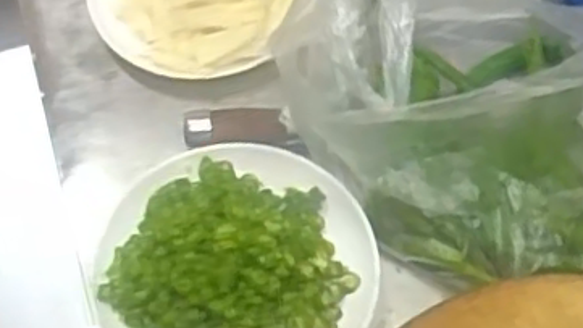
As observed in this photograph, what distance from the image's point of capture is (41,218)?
6.176 ft

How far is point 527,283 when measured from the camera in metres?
0.58

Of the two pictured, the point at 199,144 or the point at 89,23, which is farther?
the point at 89,23

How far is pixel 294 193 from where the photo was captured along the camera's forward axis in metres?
0.67

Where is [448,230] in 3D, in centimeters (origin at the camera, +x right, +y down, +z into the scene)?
(10.6, 4.5, 63.7)

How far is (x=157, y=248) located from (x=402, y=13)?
0.23 metres

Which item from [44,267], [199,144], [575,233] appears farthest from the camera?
[44,267]

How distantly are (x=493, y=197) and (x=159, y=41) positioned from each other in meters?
0.31

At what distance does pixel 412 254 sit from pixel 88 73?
309 mm

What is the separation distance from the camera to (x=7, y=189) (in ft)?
6.10

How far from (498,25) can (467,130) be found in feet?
0.53

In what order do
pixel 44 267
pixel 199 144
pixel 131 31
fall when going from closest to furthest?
pixel 199 144, pixel 131 31, pixel 44 267

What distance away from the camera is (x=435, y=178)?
63.0 centimetres

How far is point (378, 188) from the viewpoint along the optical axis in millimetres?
648

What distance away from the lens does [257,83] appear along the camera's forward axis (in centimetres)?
75.4

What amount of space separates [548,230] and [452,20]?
0.21 meters

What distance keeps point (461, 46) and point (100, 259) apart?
33.8cm

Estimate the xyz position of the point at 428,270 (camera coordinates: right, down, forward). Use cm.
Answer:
(9.7, 7.5, 66.1)

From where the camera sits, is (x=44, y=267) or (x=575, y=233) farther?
(x=44, y=267)

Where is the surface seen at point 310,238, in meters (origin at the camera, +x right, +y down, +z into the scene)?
(0.013, 0.052, 0.648)

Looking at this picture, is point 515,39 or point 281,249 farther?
point 515,39

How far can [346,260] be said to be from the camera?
0.65 m

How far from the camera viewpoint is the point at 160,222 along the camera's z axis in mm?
651
